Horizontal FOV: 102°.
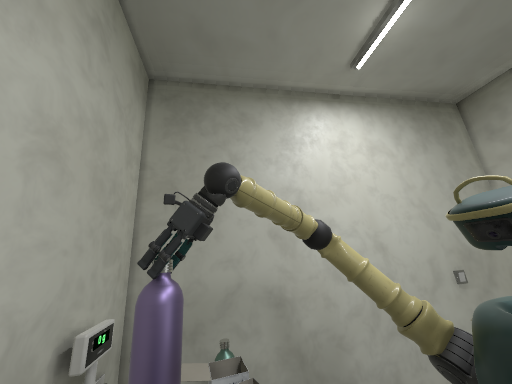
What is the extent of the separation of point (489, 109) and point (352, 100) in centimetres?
111.7

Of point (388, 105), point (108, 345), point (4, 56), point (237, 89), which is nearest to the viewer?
point (4, 56)

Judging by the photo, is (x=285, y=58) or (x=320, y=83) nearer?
(x=285, y=58)

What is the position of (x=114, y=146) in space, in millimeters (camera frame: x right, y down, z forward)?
(-643, -207, 943)

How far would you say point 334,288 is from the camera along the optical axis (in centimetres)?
123.5

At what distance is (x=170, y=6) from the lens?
1042mm

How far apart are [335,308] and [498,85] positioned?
84.81 inches

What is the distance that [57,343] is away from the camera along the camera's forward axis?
593 mm

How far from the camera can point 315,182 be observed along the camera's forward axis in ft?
4.687

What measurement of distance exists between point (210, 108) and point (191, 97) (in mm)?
154

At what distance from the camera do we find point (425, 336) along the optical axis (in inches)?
23.55

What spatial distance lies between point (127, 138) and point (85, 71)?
0.380 metres

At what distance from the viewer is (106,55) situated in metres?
0.885

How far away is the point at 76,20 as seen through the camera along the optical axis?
0.695 metres

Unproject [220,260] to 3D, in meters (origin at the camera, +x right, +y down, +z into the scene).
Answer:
(-0.200, 0.387, 1.172)

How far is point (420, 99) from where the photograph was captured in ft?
6.060

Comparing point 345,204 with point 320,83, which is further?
point 320,83

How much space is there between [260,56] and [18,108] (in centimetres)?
123.7

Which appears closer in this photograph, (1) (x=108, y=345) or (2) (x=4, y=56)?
(2) (x=4, y=56)

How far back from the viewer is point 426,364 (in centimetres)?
119.7

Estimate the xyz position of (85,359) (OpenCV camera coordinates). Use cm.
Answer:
(-49.0, 48.1, 59.6)

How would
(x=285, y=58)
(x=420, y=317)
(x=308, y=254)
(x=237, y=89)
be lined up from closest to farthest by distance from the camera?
(x=420, y=317), (x=308, y=254), (x=285, y=58), (x=237, y=89)

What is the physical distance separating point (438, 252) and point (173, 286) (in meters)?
1.761
